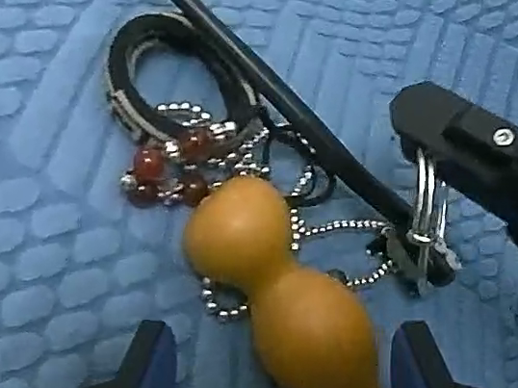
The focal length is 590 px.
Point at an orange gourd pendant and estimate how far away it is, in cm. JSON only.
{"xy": [313, 333], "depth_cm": 13.6}
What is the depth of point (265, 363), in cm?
14.1
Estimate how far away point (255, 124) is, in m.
0.17
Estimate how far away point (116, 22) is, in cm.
16.9
